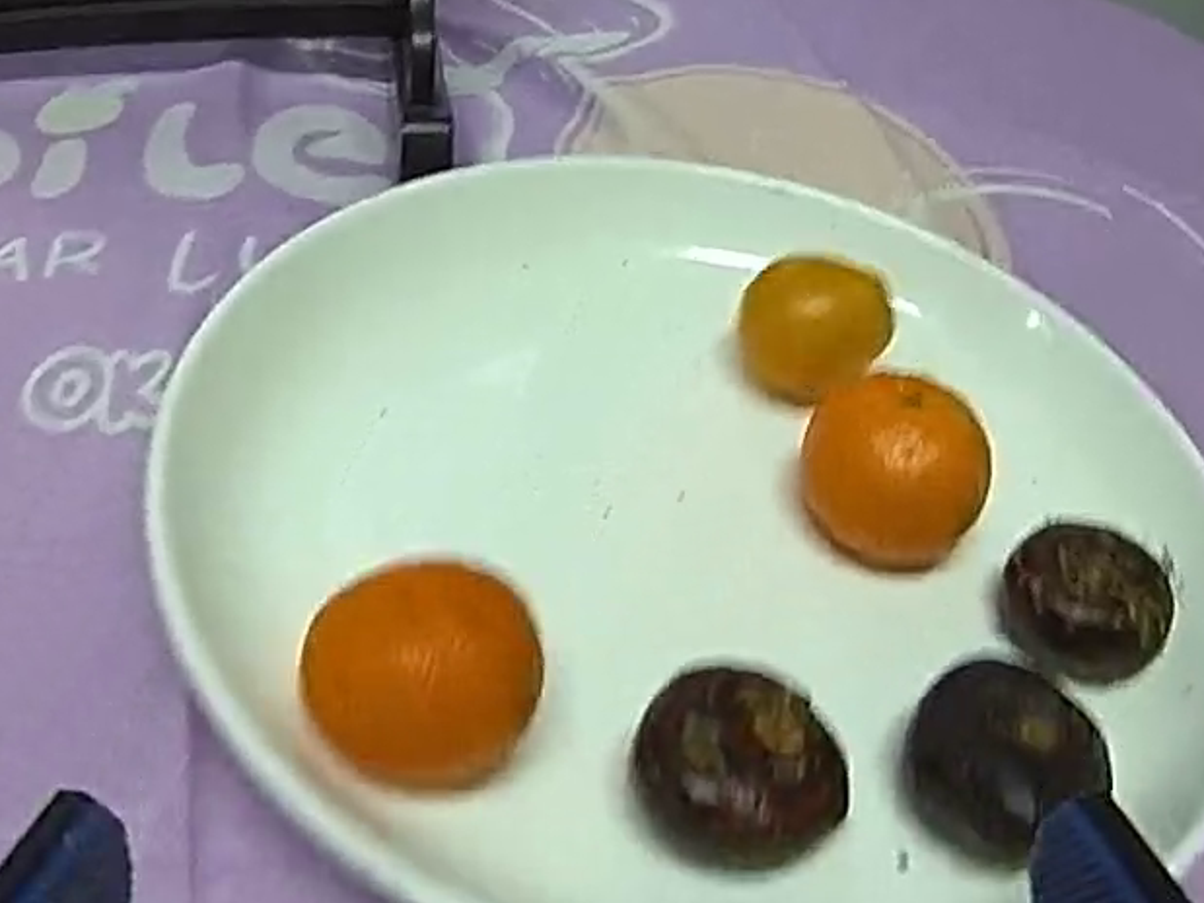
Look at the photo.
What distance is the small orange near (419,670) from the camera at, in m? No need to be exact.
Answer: 0.20
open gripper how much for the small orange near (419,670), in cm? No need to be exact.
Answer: 4
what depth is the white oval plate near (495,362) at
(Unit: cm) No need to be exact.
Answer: 31
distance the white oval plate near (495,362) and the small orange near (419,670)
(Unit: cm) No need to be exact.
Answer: 13
